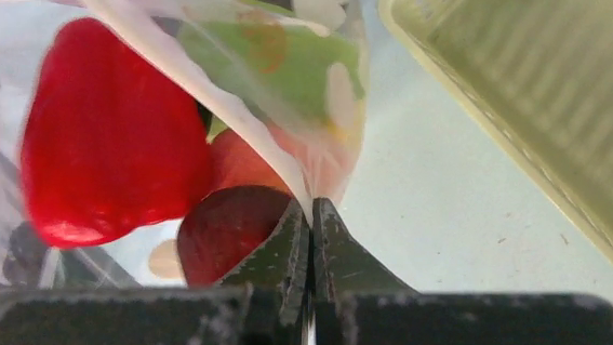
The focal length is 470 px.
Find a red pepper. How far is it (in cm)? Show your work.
Location: (114, 151)
Endpoints: (79, 20), (131, 231)
Span in pixels = √((131 - 79)² + (231 - 20)²) = 217 px
Real span ≈ 8.2 cm
Distance from the camera = focal length · real span / span in pixels = 470 · 8.2 / 217 = 17.8 cm
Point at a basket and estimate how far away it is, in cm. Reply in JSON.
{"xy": [575, 0], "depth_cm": 28.5}
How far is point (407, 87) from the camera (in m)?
0.327
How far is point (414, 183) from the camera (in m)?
0.327
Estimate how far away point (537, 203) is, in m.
0.299
